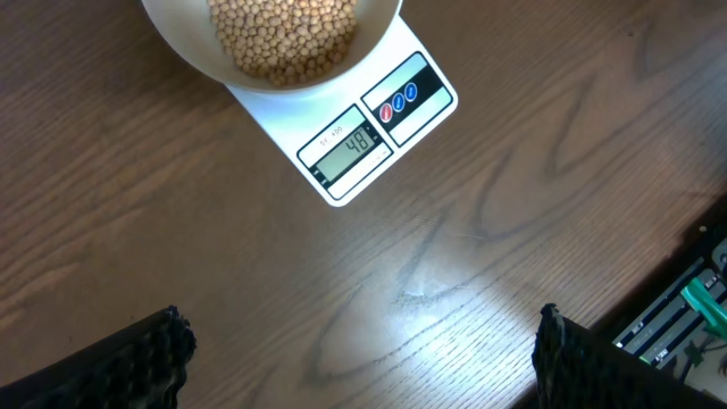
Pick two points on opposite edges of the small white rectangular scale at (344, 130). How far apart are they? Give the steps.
Actual span: about 15.1 cm
Edge pixels: (283, 150), (415, 35)
Span in pixels = sqrt((415 - 283)^2 + (150 - 35)^2) = 175 px
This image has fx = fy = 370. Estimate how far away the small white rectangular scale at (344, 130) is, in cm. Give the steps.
Distance from the camera = focal length * actual span / span in pixels = 370 * 15.1 / 175 = 31.9 cm
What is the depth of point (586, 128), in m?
0.362
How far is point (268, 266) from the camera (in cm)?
33.3
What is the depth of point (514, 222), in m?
0.357
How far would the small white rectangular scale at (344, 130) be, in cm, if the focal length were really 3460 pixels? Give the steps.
Distance from the camera = focal length * actual span / span in pixels = 3460 * 15.1 / 175 = 298.5 cm
